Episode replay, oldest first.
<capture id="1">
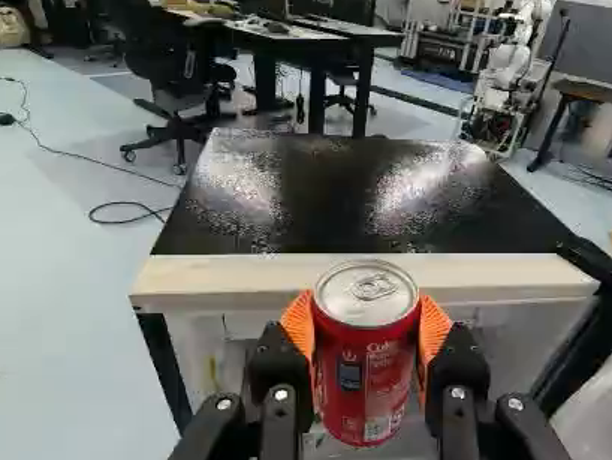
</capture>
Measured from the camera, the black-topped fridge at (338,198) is 0.450 metres away.
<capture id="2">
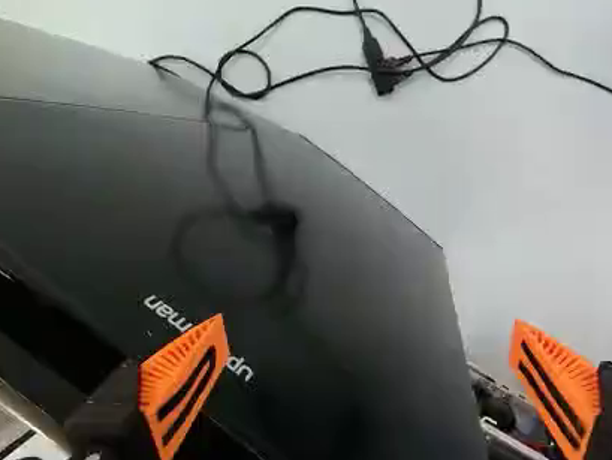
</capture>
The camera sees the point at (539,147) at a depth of 0.770 metres.
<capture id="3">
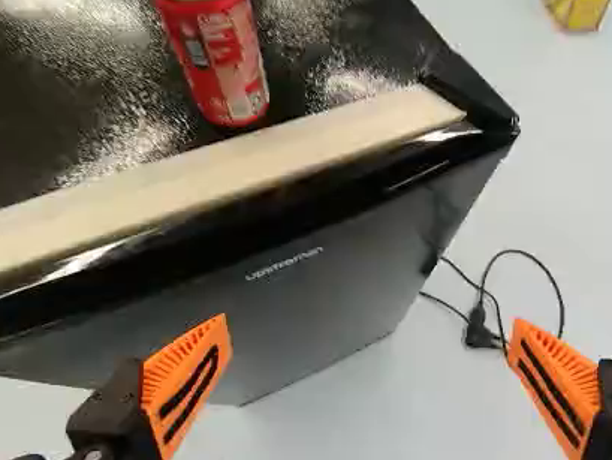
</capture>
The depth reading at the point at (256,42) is 0.272 metres.
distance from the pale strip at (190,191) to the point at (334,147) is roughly 0.117 metres
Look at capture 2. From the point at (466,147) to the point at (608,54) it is 0.352 metres.
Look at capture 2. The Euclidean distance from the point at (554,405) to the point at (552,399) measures 0.002 metres.
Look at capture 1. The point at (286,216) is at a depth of 0.410 metres.
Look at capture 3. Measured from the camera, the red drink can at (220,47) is 0.254 metres away.
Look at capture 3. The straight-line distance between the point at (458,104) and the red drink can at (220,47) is 0.200 metres.
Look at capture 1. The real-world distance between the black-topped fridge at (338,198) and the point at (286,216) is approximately 0.078 metres.
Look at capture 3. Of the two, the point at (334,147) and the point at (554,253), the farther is the point at (554,253).
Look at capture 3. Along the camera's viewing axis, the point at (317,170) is 0.297 metres out.
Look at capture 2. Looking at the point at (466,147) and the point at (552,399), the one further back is the point at (466,147).
